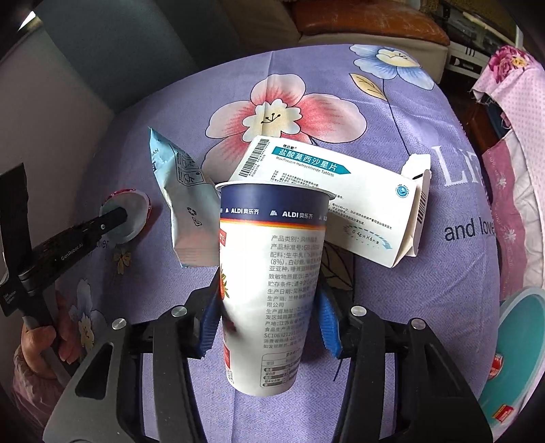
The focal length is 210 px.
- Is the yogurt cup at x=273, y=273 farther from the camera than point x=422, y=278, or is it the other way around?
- point x=422, y=278
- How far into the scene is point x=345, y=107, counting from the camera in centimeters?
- 17.4 centimeters
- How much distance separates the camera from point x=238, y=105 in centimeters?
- 21.6 centimeters
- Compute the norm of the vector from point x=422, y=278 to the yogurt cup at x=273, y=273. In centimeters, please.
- 10.9 centimeters
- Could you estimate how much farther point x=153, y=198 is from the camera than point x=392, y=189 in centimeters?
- 9.4 centimeters
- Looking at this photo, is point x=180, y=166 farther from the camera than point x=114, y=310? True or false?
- false
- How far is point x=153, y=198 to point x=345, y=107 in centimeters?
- 22.2 centimeters
